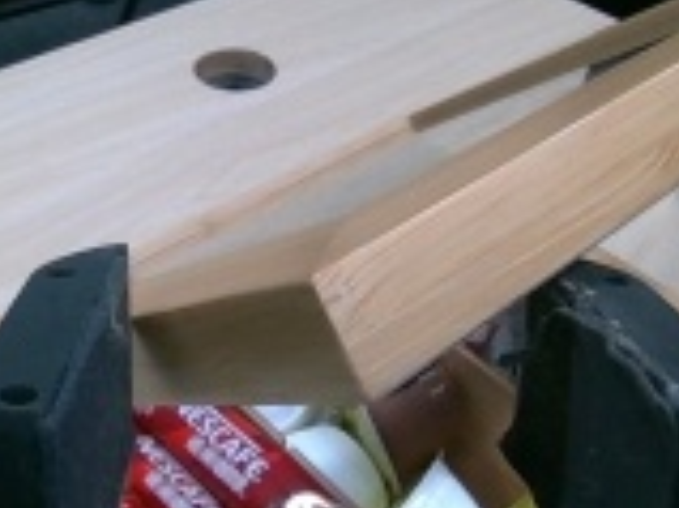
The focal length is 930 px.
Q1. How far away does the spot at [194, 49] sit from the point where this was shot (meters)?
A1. roughly 0.576 m

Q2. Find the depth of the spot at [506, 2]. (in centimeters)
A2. roughly 66.1 cm

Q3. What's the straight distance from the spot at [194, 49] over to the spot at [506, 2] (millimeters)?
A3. roughly 227 mm

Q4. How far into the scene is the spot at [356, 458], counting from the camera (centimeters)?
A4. roughly 27.5 cm

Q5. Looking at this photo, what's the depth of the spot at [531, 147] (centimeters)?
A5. roughly 9.1 cm

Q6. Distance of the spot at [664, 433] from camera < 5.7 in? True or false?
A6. true

